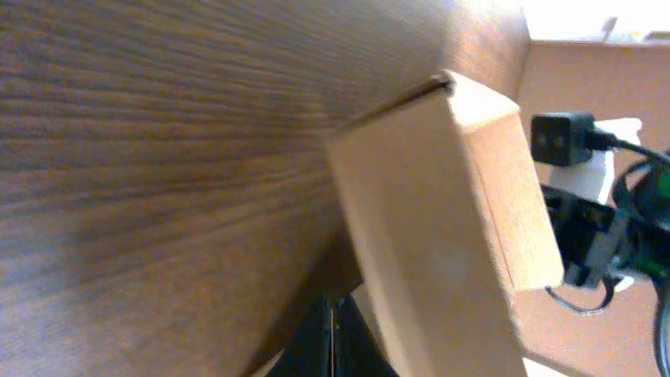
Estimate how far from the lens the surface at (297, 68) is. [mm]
141
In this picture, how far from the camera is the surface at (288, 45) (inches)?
5.3
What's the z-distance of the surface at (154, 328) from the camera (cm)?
11.2
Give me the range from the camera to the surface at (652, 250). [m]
0.287
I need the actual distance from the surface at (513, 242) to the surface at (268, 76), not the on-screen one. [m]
0.219
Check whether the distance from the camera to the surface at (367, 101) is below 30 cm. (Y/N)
Y
